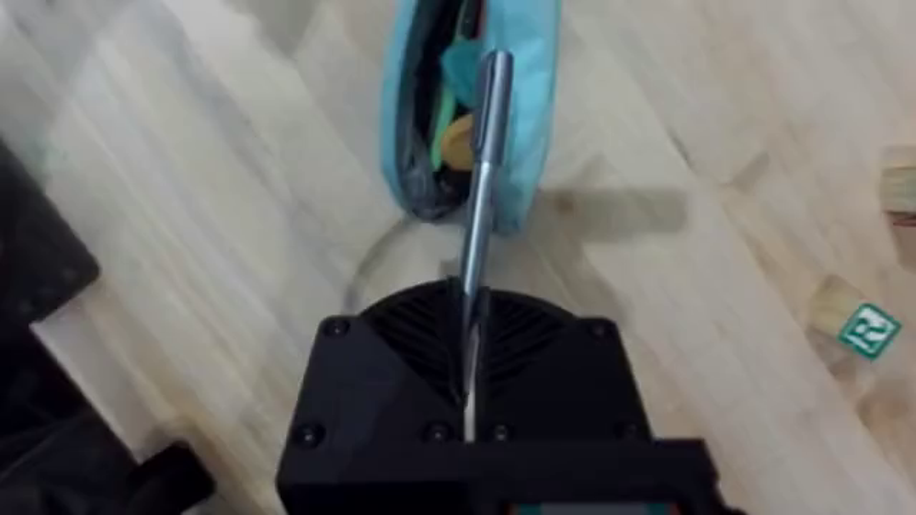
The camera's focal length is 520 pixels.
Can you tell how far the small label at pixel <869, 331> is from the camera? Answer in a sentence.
The camera is 326 millimetres from the small label at pixel <869, 331>.
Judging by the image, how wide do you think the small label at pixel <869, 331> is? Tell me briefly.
Something like 29 millimetres.
